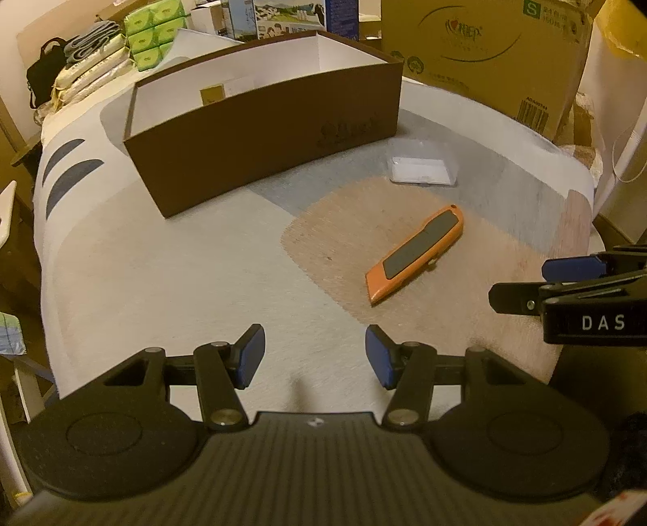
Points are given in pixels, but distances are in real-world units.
The distance separating point (411, 310) and point (506, 169) is roughly 27.4 cm.
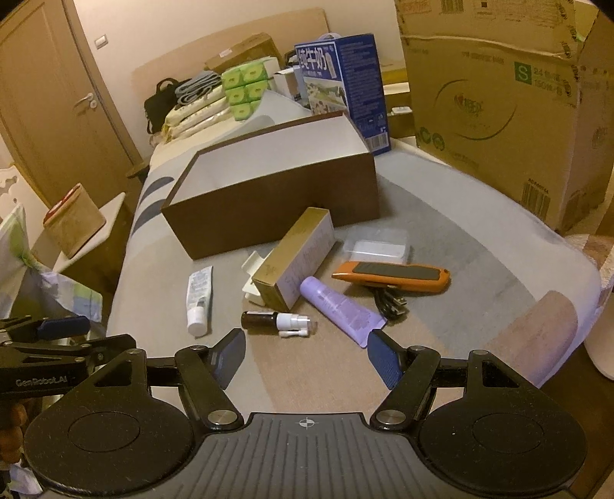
The distance separating point (301, 116) and point (145, 124) is roughly 130.2 cm.
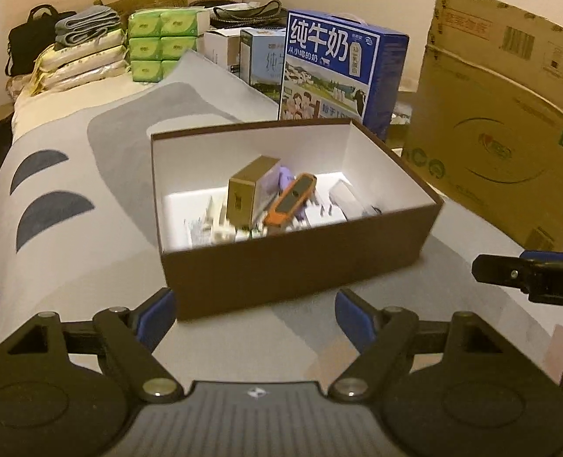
The distance separating point (470, 145) and point (21, 342) is roughly 63.0 cm.
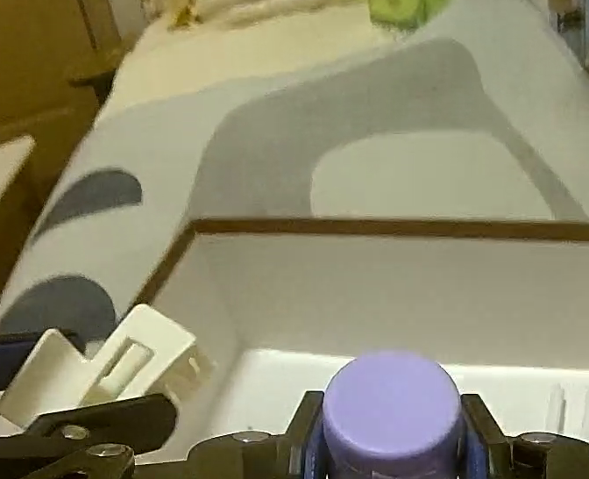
The distance separating point (345, 249) and point (557, 110) is roughly 36.1 cm.
